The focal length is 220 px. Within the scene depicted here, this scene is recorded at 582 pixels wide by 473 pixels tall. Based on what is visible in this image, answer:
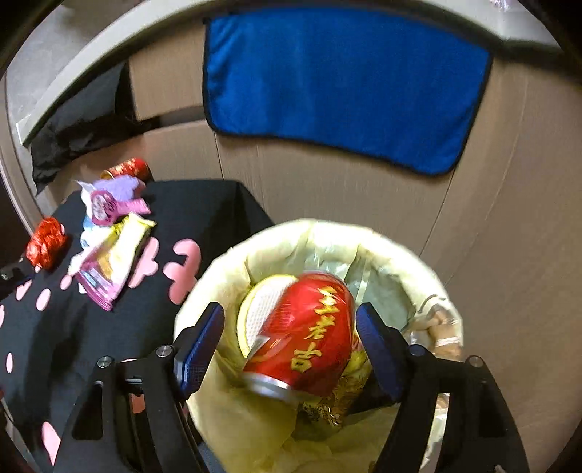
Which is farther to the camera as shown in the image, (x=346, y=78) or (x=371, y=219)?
(x=371, y=219)

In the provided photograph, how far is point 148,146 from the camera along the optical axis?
0.32 m

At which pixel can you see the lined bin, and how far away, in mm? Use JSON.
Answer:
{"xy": [226, 269], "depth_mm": 187}

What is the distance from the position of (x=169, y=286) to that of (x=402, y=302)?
238 millimetres

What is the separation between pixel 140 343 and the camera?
15.6cm

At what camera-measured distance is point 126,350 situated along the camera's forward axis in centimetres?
14.8

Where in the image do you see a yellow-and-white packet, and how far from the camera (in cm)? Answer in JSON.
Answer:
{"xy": [260, 309], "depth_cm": 18.2}

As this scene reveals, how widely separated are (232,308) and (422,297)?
170mm

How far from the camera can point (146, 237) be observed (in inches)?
9.42

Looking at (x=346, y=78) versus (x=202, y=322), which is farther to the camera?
(x=346, y=78)

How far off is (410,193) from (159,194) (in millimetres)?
400

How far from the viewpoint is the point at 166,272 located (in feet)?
0.68

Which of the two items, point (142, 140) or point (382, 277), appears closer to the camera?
point (382, 277)

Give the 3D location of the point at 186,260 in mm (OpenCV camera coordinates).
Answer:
(-111, 14, 224)

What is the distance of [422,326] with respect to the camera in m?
0.17

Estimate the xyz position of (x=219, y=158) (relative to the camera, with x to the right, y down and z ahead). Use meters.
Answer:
(-0.111, -0.140, 0.321)

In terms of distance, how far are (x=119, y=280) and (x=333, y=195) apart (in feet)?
1.02

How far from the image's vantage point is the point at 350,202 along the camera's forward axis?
0.34 meters

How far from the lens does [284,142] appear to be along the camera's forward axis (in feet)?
0.94
